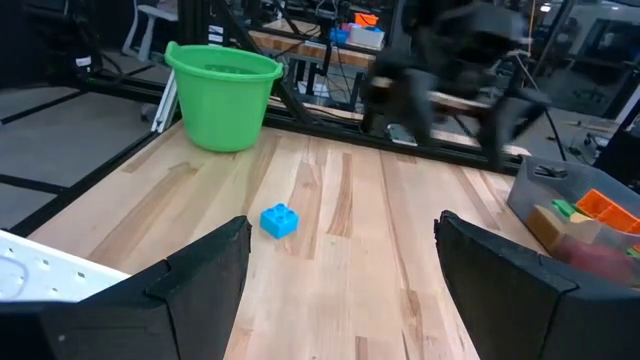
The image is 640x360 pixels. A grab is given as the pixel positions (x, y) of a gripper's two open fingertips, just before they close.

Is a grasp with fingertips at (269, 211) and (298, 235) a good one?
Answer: Yes

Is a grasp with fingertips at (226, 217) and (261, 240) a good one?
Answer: No

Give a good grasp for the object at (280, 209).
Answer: [[259, 236], [301, 217]]

